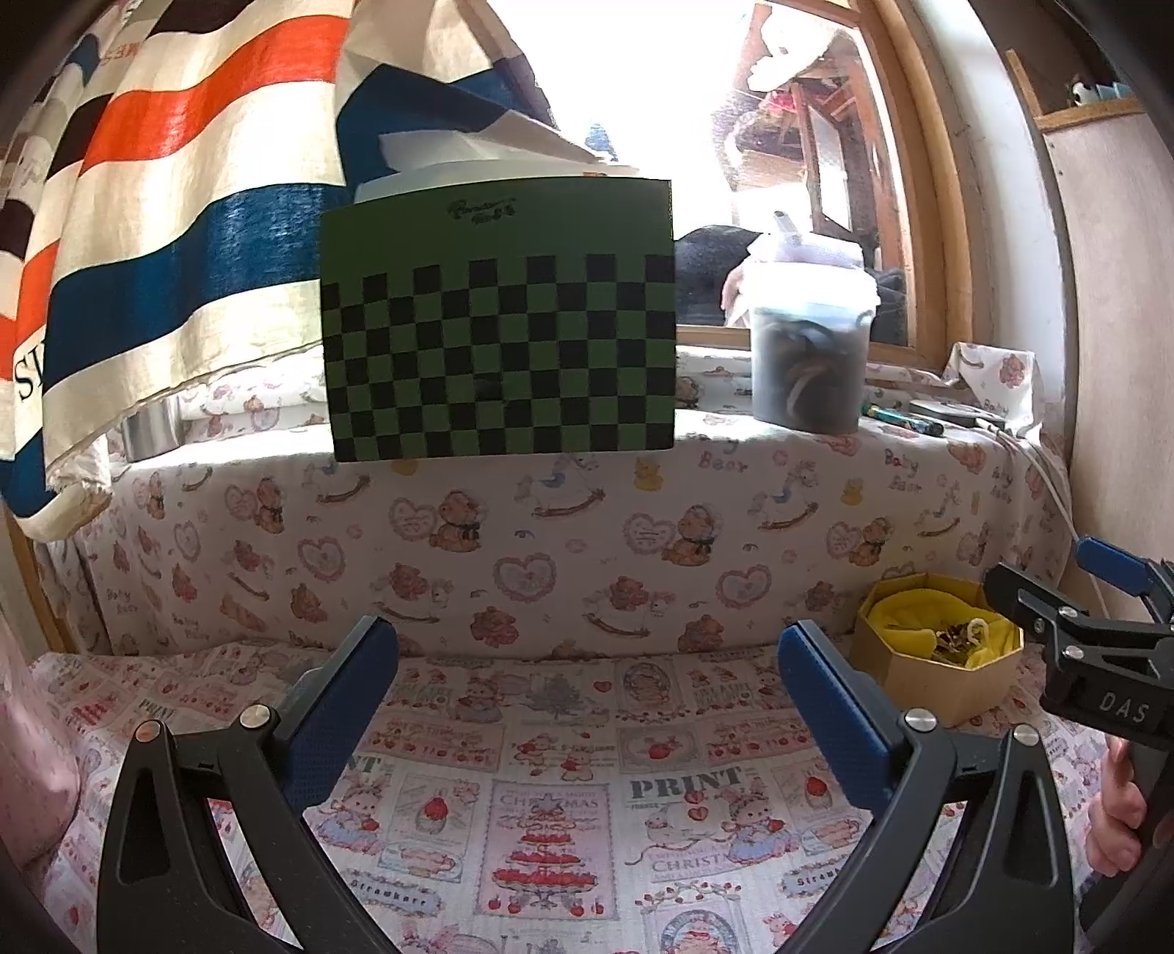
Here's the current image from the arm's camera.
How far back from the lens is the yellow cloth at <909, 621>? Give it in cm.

The camera is 24.1 centimeters from the yellow cloth at <909, 621>.

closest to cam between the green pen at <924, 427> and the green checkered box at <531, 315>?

The green checkered box, it seems.

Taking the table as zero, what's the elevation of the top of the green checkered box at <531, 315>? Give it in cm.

It reaches 25.7 centimeters.

